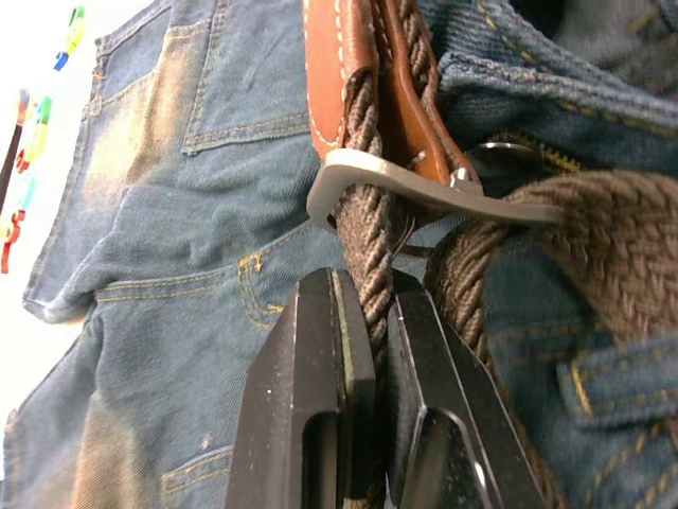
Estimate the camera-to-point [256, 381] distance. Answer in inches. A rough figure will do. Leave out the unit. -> 3
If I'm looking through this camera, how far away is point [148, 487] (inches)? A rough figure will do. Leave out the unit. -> 8
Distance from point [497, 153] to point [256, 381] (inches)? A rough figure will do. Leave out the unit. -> 3
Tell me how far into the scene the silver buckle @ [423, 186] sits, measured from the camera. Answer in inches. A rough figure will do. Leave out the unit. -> 3
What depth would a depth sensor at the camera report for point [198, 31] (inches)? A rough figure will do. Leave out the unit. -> 11
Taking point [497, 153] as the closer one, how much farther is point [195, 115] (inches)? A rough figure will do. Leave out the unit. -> 6
